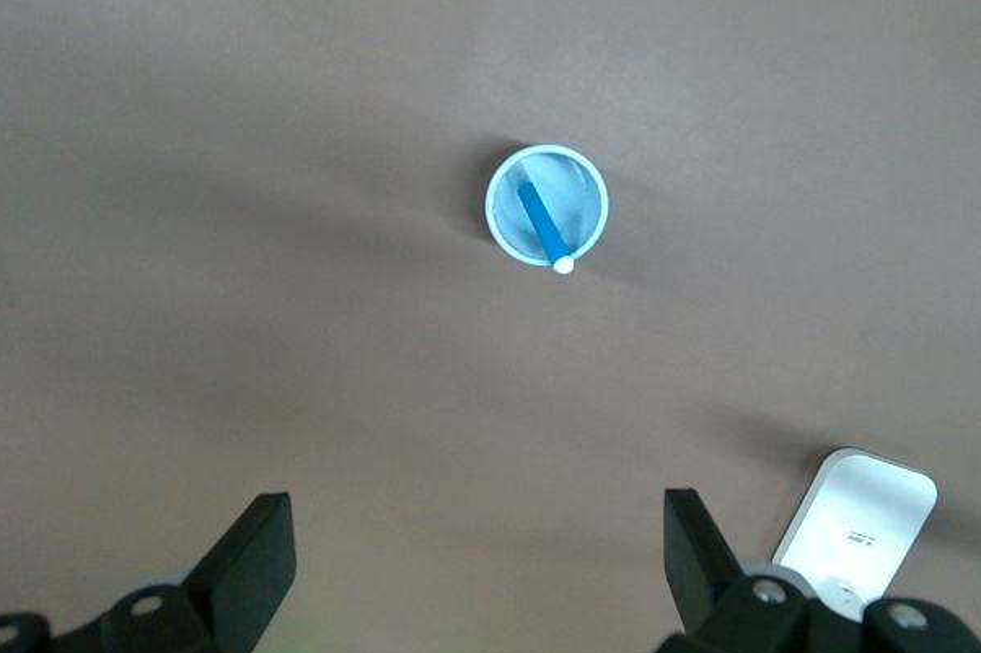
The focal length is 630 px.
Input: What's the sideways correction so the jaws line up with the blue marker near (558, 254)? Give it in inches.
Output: right by 1.6 inches
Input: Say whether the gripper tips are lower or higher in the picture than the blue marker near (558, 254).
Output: lower
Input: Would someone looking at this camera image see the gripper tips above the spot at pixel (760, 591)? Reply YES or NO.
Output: YES
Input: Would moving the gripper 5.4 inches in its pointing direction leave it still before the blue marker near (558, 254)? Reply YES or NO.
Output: YES
